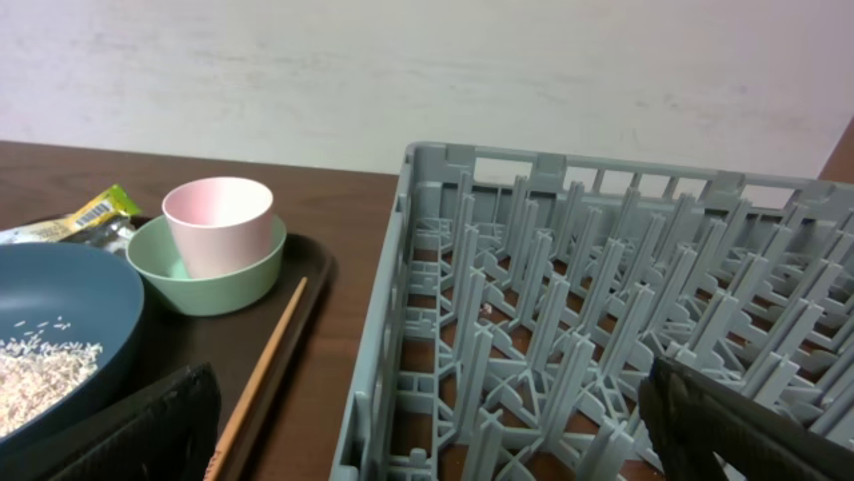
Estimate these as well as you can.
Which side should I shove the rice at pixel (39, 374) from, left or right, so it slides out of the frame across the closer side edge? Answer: right
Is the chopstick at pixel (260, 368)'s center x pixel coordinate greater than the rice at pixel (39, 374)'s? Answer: yes
